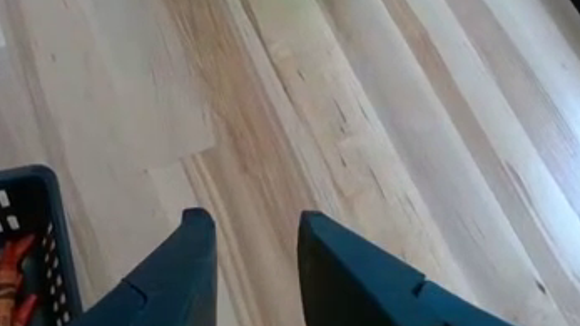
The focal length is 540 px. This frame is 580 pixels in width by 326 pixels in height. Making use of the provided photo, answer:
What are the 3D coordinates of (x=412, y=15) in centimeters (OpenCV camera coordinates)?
(7.5, -9.3, 35.2)

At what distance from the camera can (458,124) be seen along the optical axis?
336 millimetres

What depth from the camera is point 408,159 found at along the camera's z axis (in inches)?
12.46

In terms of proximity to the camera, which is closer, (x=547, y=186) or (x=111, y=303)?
(x=111, y=303)

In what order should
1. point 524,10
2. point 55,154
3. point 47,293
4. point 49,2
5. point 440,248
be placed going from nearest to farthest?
point 47,293 → point 55,154 → point 49,2 → point 440,248 → point 524,10

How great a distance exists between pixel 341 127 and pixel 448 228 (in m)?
0.079

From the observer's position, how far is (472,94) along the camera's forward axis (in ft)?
1.135

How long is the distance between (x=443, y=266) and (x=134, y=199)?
0.543 feet

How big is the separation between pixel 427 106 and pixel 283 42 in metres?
0.093

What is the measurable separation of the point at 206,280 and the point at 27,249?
18.2cm

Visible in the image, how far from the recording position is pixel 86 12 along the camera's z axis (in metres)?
0.280

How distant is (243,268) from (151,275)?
7.67 inches

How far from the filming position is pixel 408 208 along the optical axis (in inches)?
12.05

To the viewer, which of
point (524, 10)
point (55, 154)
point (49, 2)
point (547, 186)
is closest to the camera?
point (55, 154)

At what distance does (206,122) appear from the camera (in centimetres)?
28.3

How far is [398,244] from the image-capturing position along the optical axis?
29.7 centimetres

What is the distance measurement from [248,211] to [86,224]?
3.14 inches

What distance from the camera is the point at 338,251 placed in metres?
0.087

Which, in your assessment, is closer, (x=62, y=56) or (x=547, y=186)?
(x=62, y=56)

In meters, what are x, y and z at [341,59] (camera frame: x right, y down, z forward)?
(0.029, -0.061, 0.324)

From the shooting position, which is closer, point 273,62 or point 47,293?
point 47,293

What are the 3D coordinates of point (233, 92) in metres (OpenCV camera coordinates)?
(-0.032, -0.038, 0.294)

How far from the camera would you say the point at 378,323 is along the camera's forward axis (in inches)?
2.77
